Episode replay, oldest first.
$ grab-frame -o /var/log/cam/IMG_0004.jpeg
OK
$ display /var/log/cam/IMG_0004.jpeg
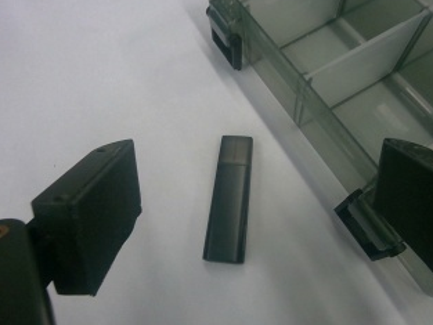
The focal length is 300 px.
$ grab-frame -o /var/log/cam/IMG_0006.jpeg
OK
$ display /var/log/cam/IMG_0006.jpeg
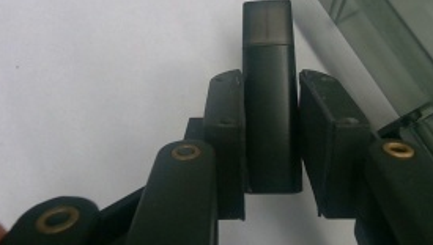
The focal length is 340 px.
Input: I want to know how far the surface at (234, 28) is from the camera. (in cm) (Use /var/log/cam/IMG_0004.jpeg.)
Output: Around 14.7cm.
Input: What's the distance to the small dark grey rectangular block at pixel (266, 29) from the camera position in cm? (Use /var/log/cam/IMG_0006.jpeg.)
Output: Close to 10.1cm.
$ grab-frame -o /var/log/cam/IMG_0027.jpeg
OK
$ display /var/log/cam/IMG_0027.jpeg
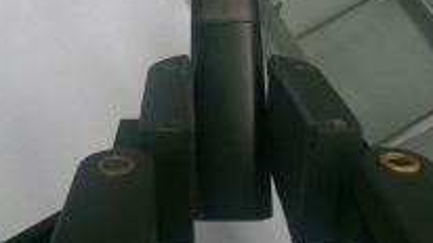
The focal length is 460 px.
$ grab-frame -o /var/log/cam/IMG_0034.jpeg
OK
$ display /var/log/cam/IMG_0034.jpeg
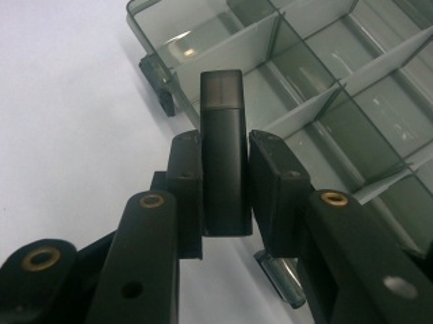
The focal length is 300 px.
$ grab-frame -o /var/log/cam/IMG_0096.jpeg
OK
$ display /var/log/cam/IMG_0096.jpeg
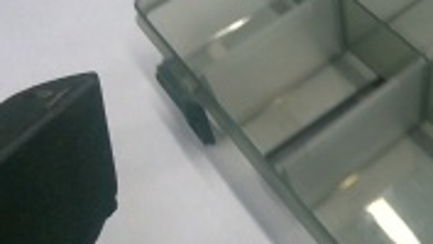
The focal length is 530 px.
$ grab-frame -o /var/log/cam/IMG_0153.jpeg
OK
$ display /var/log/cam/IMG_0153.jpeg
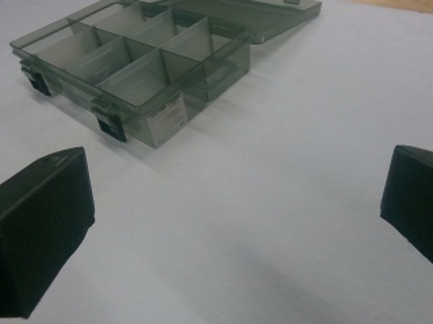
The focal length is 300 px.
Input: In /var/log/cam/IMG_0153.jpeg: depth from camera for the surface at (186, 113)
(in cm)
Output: It's 22.8cm away.
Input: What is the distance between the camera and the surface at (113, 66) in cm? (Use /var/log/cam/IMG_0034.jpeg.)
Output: 19.0cm or so.
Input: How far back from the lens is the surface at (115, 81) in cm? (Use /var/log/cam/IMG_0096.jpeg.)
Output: 25.5cm or so.
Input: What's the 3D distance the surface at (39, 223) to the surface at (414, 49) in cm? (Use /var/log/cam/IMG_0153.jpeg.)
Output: ~32.3cm
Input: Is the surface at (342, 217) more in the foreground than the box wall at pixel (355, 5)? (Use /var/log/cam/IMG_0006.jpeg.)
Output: yes
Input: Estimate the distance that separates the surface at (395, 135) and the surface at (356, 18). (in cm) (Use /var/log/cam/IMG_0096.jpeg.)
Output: Roughly 4.8cm.
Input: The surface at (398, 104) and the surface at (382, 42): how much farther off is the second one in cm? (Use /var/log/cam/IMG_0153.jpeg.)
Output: Around 6.1cm, I think.
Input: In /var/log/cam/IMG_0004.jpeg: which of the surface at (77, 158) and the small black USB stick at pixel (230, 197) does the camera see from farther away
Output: Farther: the surface at (77, 158)
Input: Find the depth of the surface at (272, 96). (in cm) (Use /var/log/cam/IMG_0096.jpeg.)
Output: That's 22.2cm.
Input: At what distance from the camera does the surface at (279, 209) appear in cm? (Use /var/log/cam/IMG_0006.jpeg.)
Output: Close to 12.4cm.
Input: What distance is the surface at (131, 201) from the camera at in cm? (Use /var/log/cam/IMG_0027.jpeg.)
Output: 6.5cm, roughly.
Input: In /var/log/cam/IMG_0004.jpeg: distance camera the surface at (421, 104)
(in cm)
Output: Roughly 14.7cm.
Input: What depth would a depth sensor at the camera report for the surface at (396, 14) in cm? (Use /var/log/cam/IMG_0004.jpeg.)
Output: Estimated at 13.6cm.
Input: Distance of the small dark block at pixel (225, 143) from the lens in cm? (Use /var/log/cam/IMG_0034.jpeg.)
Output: 9.9cm or so.
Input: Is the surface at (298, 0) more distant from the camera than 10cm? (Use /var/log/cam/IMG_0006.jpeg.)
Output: yes
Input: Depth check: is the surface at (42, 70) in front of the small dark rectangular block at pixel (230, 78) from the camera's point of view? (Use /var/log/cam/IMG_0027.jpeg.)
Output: no
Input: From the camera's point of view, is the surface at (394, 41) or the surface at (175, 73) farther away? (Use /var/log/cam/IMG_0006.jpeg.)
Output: It's the surface at (175, 73).
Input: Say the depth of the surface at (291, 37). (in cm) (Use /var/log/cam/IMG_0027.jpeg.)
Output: The surface at (291, 37) sits about 11.3cm away.
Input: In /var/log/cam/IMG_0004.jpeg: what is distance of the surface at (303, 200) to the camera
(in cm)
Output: It's roughly 14.2cm from the lens.
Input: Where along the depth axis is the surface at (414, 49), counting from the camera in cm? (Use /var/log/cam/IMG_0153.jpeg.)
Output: I'd say 26.9cm.
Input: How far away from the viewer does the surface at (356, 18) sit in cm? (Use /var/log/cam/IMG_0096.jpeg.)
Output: It's roughly 19.7cm from the lens.
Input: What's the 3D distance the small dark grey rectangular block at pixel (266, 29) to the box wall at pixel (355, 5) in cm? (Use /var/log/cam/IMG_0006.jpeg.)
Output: 3.0cm
